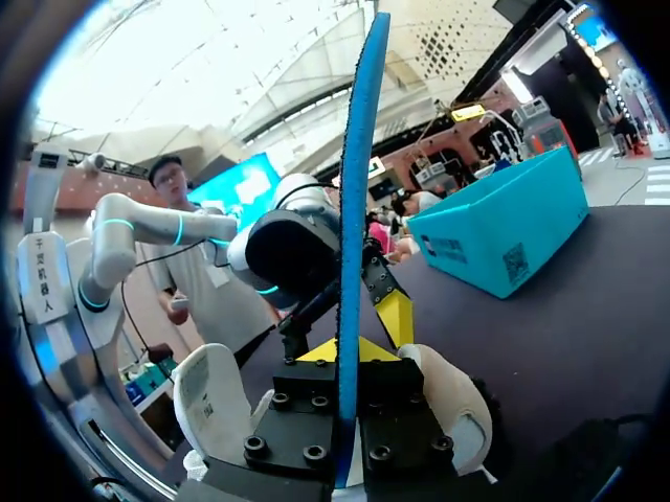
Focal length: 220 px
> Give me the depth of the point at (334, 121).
~5.56 meters
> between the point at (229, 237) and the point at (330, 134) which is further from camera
The point at (330, 134)
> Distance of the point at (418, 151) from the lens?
~6.12 meters
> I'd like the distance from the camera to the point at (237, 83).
~3.23 meters
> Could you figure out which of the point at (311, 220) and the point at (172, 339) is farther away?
The point at (172, 339)
